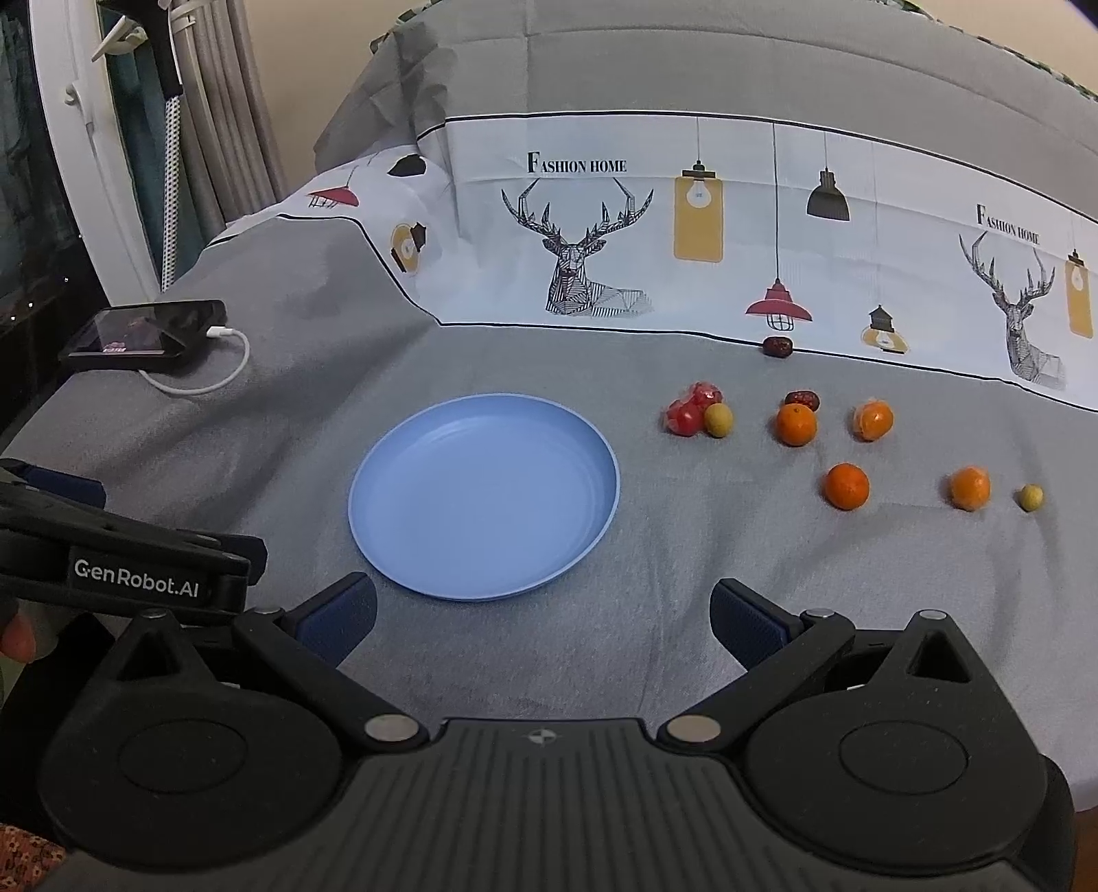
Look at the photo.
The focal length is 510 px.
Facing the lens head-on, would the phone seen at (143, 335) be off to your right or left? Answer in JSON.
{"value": "right"}

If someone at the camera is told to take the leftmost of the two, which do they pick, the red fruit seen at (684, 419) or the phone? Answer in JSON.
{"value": "the phone"}

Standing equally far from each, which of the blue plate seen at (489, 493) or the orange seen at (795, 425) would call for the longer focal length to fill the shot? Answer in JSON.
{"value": "the orange"}

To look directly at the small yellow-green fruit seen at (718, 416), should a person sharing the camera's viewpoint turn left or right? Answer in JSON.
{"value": "right"}

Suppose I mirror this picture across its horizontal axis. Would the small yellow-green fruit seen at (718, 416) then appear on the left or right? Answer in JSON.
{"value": "right"}

